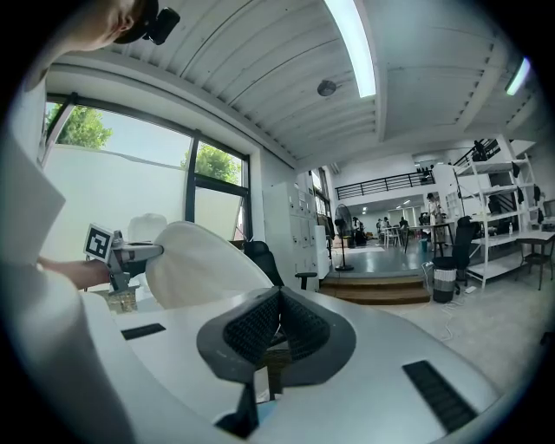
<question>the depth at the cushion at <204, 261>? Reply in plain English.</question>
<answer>Roughly 27 cm from the viewpoint.</answer>
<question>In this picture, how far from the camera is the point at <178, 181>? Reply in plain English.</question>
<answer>That's 122 cm.</answer>
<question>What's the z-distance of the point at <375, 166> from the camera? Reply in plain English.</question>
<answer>Roughly 437 cm.</answer>
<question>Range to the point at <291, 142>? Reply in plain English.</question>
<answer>I'd say 232 cm.</answer>
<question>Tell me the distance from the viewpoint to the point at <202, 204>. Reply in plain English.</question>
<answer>Close to 148 cm.</answer>
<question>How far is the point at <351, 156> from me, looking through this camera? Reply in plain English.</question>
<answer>Looks like 236 cm.</answer>
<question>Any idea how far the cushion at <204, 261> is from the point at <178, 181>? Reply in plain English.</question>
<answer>146 cm</answer>
